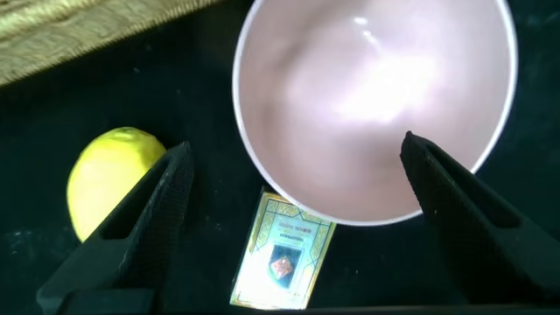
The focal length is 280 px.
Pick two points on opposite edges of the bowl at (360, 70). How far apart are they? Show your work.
Real span ≈ 14.7 cm
Edges: (234, 112), (507, 112)
Apparent span = 507 − 234 = 273 px
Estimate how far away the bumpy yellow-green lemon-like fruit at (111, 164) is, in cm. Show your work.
Real span ≈ 6.0 cm
Edges: (70, 210), (142, 131)
Apparent span = √((142 − 70)² + (210 − 131)²) = 107 px
Depth = focal length × real span ÷ apparent span = 280 × 6.0 ÷ 107 = 15.7 cm
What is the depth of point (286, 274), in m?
0.218
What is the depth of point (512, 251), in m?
0.067
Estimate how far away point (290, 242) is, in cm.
21.4
